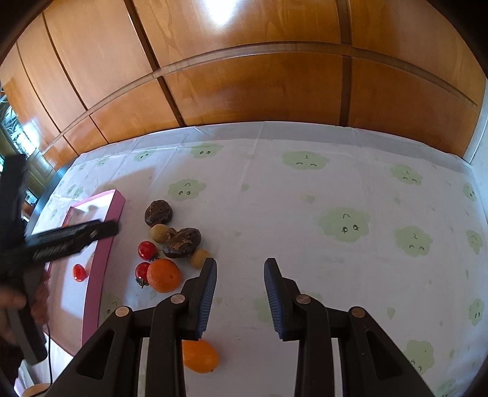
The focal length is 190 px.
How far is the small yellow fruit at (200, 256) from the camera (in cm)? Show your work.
Real span: about 2.4 cm
Edges: (192, 266), (206, 249)
Apparent span = sqrt((206 - 192)^2 + (266 - 249)^2) = 22 px
Distance from the camera = focal length * real span / apparent span = 190 * 2.4 / 22 = 20.7 cm
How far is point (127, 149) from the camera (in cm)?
43.5
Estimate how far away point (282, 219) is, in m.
0.224
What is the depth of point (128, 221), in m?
0.276
